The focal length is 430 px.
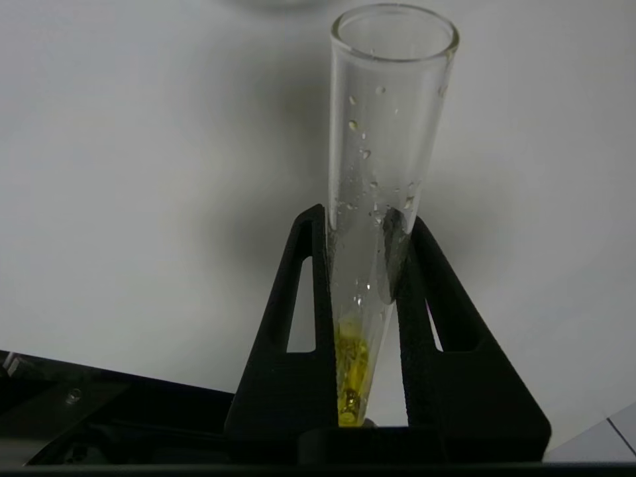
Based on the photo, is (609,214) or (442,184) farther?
(609,214)

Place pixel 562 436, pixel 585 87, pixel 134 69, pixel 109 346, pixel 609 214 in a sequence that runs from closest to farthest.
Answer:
1. pixel 134 69
2. pixel 585 87
3. pixel 109 346
4. pixel 609 214
5. pixel 562 436

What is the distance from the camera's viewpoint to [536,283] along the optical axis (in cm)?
32.5

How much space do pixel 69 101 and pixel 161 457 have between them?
322mm

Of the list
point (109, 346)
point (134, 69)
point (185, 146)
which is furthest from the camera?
point (109, 346)

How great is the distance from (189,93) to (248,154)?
0.119ft

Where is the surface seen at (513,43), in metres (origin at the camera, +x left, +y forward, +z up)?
(-0.088, 0.191, 0.088)

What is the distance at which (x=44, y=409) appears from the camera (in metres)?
0.31

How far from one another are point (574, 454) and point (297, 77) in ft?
2.42

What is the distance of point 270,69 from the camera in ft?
0.56

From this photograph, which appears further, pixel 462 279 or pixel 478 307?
pixel 478 307

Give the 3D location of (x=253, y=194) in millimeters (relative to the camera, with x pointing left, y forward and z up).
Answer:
(31, 207, 21)

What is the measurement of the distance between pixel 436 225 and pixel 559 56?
106 mm

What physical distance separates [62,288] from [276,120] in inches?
5.34

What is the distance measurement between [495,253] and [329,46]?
0.19 metres

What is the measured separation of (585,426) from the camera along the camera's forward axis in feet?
2.07

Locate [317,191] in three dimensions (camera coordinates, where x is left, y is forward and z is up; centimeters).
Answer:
(0.0, 21.5, 2.4)

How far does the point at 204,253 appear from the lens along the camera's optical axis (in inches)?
8.75

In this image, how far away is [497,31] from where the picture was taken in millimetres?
185

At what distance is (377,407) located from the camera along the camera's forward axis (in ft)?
1.27

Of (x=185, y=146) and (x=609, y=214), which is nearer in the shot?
(x=185, y=146)

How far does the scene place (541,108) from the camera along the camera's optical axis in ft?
0.72

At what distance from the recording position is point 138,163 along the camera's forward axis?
18.3 centimetres
